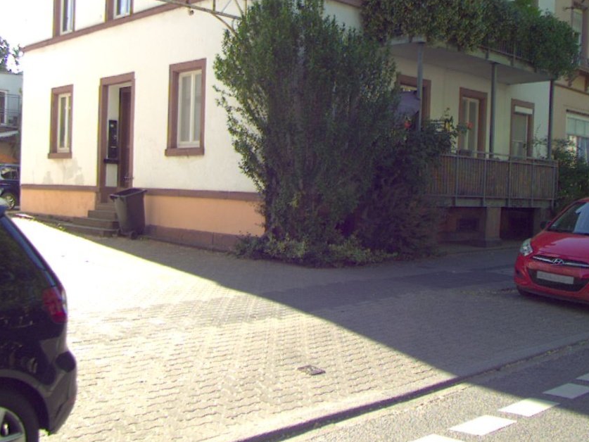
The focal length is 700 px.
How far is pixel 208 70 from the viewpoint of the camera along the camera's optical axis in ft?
47.8

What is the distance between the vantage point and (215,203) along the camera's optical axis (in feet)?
47.5

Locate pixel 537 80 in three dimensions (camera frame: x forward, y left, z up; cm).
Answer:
(2077, -699, 393)

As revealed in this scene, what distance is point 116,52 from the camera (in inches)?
679

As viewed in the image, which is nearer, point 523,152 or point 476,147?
point 476,147

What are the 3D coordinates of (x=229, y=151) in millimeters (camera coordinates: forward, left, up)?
(14142, 1335, 1362)

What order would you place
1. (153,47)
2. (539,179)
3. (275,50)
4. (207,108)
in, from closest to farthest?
(275,50) < (207,108) < (153,47) < (539,179)

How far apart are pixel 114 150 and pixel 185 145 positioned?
371 centimetres

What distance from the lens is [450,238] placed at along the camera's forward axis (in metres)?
17.7

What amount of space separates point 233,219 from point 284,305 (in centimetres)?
576

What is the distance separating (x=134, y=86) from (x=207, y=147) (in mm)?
3255

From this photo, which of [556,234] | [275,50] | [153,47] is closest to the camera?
[556,234]

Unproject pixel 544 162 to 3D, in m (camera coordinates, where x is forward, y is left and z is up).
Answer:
(18.13, -6.24, 1.42)

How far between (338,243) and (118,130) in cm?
821

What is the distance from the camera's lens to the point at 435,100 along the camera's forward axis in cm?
1721

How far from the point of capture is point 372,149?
12563 mm

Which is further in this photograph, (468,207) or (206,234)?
(468,207)

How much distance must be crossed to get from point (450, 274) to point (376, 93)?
3332 mm

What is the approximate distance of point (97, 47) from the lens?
1788 centimetres

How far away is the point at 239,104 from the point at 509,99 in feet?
30.0

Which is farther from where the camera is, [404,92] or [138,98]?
[138,98]

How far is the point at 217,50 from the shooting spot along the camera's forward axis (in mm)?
14389

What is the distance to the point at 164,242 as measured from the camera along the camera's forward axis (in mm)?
14858
